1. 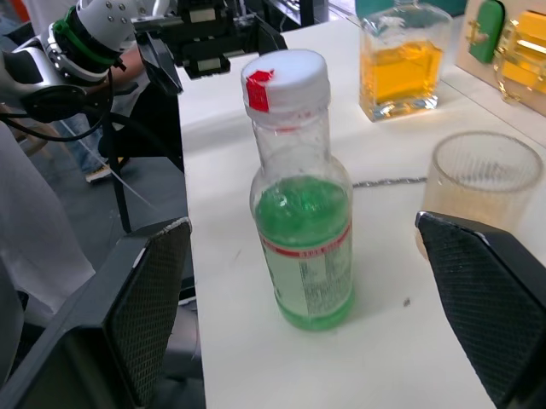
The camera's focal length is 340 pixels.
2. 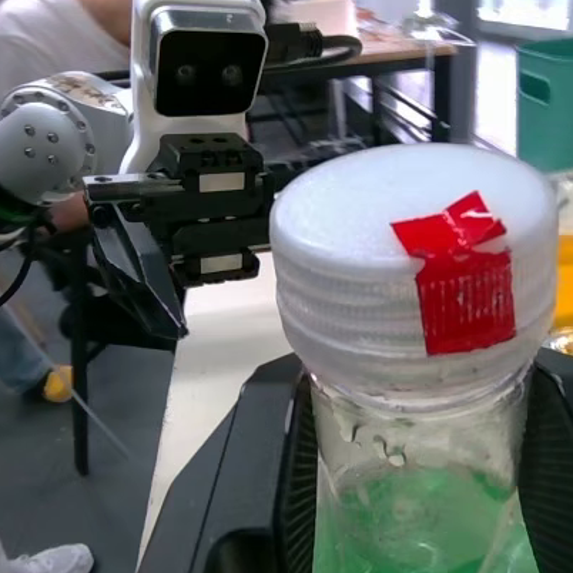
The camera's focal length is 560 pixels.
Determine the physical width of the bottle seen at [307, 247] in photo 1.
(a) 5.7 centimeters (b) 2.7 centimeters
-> a
